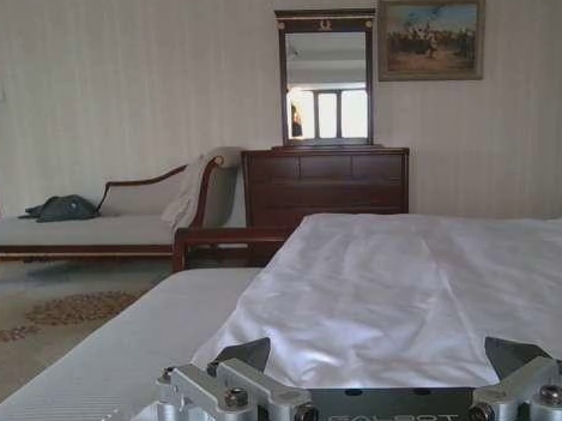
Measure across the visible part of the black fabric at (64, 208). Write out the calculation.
True size ~ 52.5 cm
Endpoints: (25, 211), (94, 206)
Size in pixels = sqrt((94 - 25)**2 + (211 - 206)**2) = 69 px
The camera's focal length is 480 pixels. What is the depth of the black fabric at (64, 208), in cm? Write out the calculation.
Distance from the camera = focal length * true size / size in pixels = 480 * 52.5 / 69 = 365.2 cm
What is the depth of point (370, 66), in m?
3.539
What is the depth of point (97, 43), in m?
3.543
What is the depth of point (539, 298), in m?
0.864
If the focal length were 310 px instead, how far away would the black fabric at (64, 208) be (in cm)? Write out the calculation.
Distance from the camera = focal length * true size / size in pixels = 310 * 52.5 / 69 = 235.9 cm
